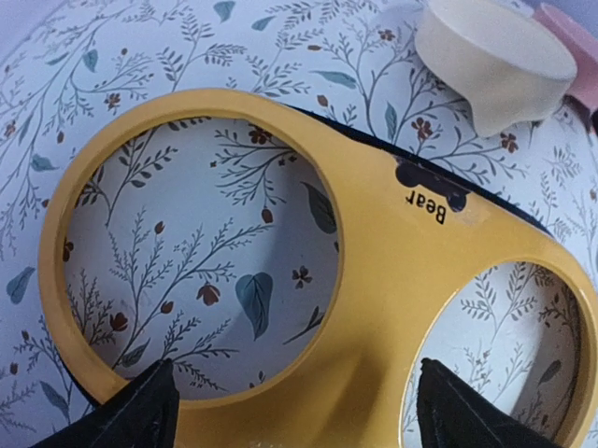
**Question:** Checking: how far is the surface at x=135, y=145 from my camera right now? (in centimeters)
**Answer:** 18.1 centimeters

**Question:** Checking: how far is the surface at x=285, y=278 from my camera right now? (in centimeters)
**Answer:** 16.4 centimeters

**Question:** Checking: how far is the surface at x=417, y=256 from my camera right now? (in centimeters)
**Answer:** 12.2 centimeters

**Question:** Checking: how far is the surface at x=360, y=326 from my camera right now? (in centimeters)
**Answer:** 11.4 centimeters

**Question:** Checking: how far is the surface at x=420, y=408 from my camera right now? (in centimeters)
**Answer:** 8.7 centimeters

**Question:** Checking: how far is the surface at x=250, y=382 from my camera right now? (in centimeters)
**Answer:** 14.8 centimeters

